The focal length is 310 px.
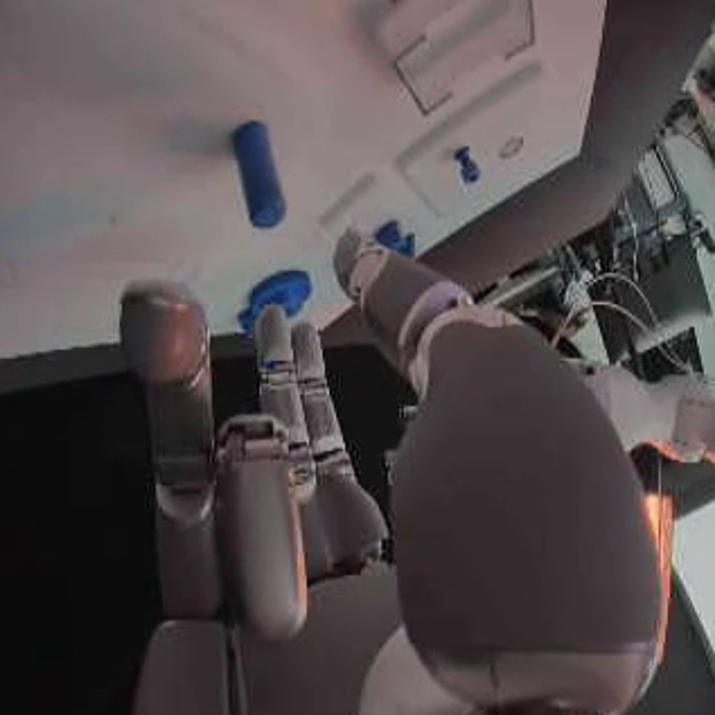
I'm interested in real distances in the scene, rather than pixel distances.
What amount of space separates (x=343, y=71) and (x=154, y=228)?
0.117m

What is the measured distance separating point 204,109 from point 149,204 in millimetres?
50

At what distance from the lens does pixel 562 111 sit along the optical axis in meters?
0.180

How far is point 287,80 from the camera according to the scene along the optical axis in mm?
113

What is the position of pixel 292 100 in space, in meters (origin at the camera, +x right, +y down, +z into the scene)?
(-0.032, -0.096, 0.123)

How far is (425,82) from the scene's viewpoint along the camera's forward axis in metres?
0.118

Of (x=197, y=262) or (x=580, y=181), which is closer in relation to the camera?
(x=197, y=262)

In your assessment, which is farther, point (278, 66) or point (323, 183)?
point (323, 183)

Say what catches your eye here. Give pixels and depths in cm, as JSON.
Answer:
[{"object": "cylinder", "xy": [258, 170], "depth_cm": 11.3}]

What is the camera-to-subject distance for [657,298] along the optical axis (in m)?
0.976

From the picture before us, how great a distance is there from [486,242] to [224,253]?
1.149 feet

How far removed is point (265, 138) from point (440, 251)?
290mm

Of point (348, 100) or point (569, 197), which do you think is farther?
point (569, 197)

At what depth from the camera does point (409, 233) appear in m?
0.278

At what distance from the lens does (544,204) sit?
34.5cm

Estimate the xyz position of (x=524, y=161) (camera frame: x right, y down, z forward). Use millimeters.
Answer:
(148, -148, 232)

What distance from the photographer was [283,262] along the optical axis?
0.246 metres

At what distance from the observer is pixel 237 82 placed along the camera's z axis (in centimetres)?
10.3
